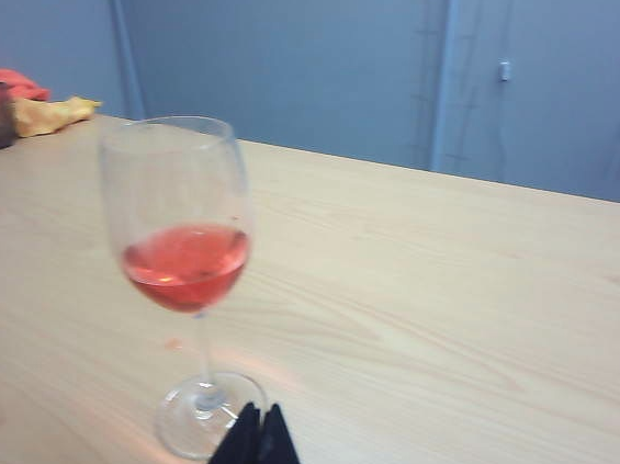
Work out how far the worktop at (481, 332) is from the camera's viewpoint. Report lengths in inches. 16.8 inches
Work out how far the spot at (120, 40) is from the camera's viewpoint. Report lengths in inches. 98.9 inches
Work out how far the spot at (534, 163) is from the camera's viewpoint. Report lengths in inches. 72.0 inches
